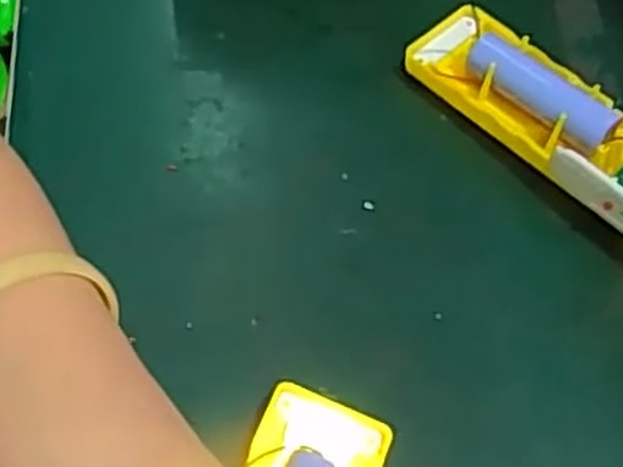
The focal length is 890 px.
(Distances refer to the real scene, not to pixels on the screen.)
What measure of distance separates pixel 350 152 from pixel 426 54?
0.055 m

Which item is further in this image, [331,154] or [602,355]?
[331,154]

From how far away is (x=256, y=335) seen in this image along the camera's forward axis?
1.079 ft

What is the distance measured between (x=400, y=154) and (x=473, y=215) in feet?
0.130

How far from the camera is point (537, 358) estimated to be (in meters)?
0.331

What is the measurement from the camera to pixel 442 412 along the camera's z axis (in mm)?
320

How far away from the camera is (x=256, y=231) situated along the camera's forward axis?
0.349m

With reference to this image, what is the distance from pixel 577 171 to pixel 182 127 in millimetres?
158

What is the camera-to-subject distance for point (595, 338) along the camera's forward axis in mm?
335

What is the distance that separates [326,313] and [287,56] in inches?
4.93

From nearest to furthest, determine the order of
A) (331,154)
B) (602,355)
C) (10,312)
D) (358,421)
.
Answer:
(10,312)
(358,421)
(602,355)
(331,154)

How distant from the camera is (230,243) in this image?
0.346 meters

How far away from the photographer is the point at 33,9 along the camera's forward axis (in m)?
0.398

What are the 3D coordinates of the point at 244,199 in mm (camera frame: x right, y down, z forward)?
(-27, -13, 357)

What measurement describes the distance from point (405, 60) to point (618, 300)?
13.3 centimetres

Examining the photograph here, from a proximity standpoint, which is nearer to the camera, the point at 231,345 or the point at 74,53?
the point at 231,345

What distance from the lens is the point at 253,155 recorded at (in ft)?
1.203

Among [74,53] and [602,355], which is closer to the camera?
[602,355]

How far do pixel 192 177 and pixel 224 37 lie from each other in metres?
0.077

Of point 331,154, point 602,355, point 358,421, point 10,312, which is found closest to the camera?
point 10,312

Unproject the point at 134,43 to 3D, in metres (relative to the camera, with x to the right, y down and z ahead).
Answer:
(-0.077, -0.082, 0.393)

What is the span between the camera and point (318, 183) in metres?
0.361

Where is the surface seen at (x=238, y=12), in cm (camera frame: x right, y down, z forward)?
(-3.3, -9.9, 41.1)
